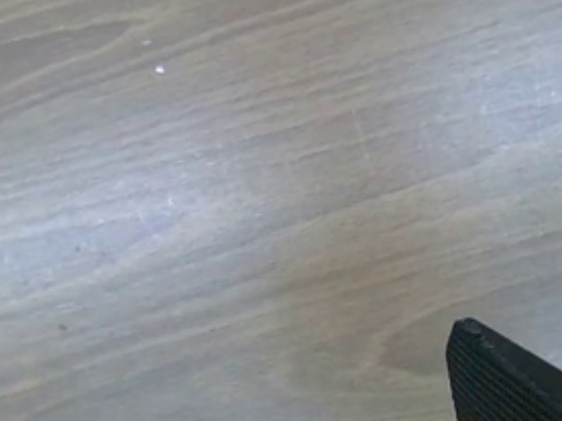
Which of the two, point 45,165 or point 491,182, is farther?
point 45,165

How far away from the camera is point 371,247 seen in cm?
28.1

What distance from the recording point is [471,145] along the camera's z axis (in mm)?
276

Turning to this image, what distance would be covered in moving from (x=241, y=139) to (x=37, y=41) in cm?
8.6

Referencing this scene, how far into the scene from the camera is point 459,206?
0.277m

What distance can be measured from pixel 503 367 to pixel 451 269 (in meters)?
0.156

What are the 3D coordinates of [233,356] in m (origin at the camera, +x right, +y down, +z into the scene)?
(-0.018, 0.053, 0.289)

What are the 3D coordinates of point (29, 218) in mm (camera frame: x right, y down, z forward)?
(-96, 3, 299)

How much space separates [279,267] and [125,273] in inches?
2.28

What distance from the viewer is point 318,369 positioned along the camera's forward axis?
0.935 ft

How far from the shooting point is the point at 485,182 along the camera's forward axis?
0.904ft

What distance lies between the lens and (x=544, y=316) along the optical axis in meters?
0.274

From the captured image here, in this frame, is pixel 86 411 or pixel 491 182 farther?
pixel 86 411

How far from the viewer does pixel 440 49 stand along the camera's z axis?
27.6cm

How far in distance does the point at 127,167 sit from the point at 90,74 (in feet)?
0.122

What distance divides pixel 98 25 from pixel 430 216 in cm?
13.9

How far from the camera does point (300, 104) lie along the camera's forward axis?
284 mm

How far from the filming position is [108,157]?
0.965 ft

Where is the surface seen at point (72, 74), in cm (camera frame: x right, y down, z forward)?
(-7.8, -5.1, 29.5)

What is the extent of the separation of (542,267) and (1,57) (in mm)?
210
